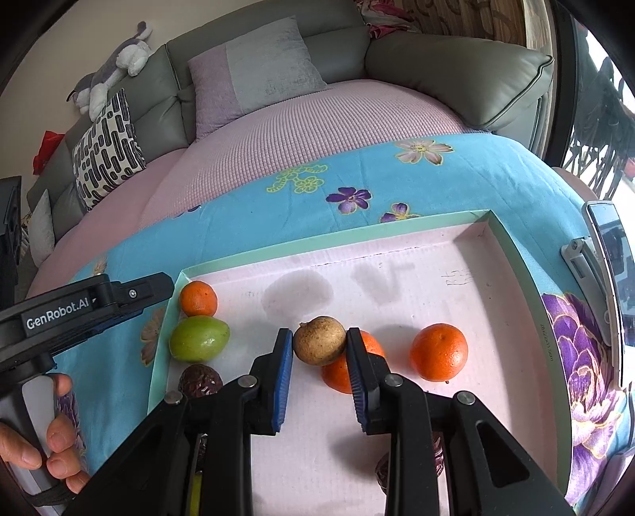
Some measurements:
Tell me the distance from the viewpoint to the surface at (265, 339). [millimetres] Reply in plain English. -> Measured from the camera, the surface at (265, 339) is 181 millimetres away.
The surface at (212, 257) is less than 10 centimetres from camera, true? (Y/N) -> N
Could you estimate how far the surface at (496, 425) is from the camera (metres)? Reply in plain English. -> The range from the camera to the surface at (496, 425) is 0.047 metres.
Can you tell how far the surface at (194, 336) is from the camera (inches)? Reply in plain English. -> Relative to the camera, the surface at (194, 336) sits at a depth of 6.5 inches.
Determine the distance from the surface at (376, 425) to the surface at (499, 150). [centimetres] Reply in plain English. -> In the real scene, the surface at (376, 425) and the surface at (499, 150) are separated by 37.7 centimetres, point to point.
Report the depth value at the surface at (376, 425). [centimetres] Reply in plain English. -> From where the picture was taken, the surface at (376, 425) is about 6.4 centimetres away.
